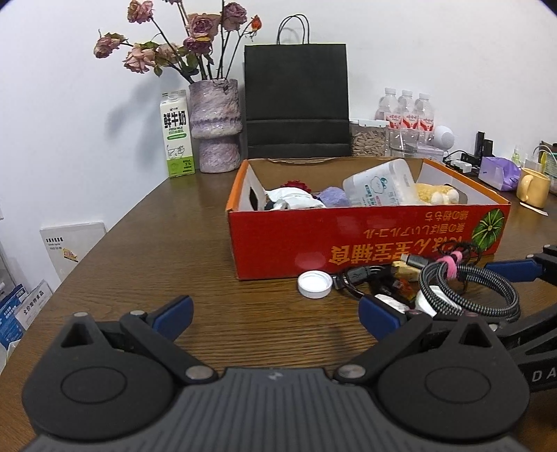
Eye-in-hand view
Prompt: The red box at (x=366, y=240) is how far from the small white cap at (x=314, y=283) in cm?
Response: About 6.2 cm

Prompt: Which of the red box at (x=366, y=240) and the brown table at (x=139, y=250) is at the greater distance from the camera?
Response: The brown table

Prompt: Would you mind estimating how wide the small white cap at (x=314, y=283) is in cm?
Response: About 3.1 cm

